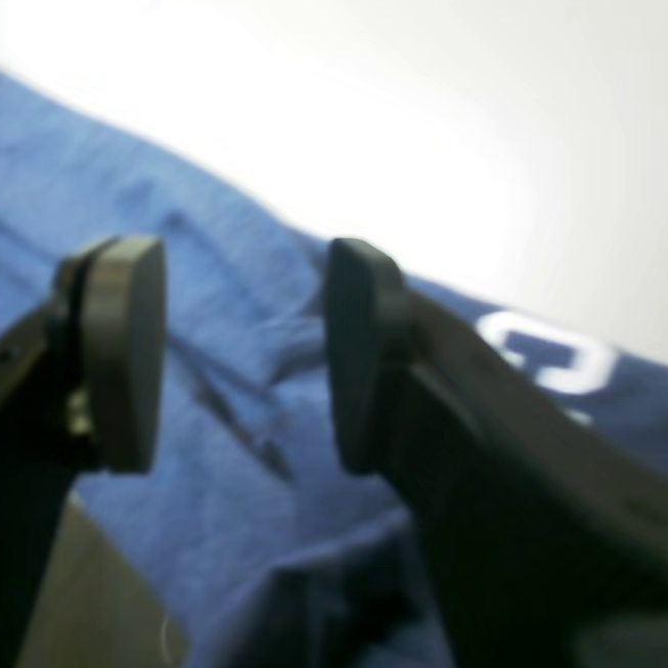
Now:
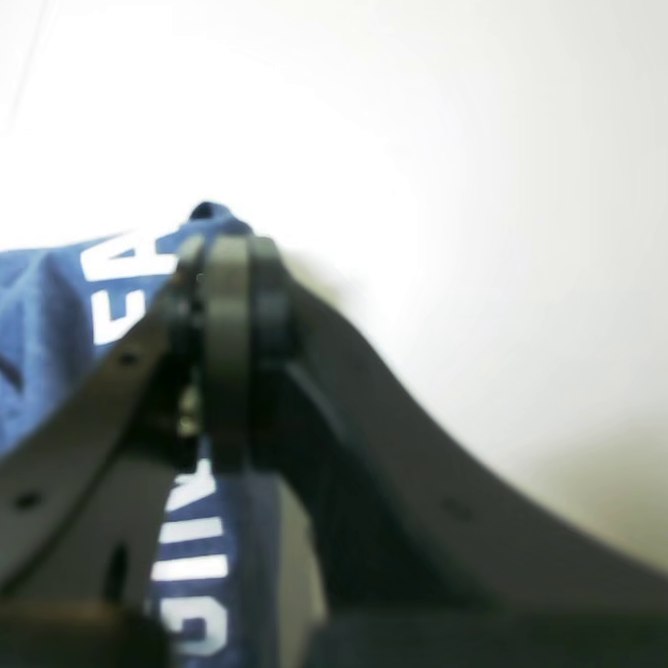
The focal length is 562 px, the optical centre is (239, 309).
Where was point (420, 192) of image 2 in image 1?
[509, 88]
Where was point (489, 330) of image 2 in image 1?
[548, 238]
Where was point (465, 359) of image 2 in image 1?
[516, 264]
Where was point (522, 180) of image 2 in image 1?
[624, 80]
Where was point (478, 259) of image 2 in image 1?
[554, 162]
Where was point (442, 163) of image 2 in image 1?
[540, 57]
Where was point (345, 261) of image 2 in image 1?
[415, 155]
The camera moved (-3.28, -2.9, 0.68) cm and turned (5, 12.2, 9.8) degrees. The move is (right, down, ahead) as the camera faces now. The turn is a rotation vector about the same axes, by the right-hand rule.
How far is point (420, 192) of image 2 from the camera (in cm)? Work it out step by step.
In image 1: (509, 88)
Lens distortion: small
With the camera's turn undone = (509, 88) rotated by (-5, -12.2, -9.8) degrees = (336, 127)
Disparity in x = 336 - 420 = -84 px
Pixels from centre = 336 - 239 = 97 px
Depth = (focal length · move right - pixels from centre · move ahead) / disparity = (562 · (-3.28) - 97 · 0.68) / (-84) = (-1843.36 - 65.96) / (-84) = -1909.32 / (-84) = 22.7 cm
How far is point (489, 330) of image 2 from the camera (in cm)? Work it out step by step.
In image 1: (548, 238)
Lens distortion: small
With the camera's turn undone = (548, 238) rotated by (-5, -12.2, -9.8) degrees = (394, 254)
Disparity in x = 394 - 489 = -95 px
Pixels from centre = 394 - 239 = 155 px
Depth = (focal length · move right - pixels from centre · move ahead) / disparity = (562 · (-3.28) - 155 · 0.68) / (-95) = (-1843.36 - 105.4) / (-95) = -1948.76 / (-95) = 20.5 cm
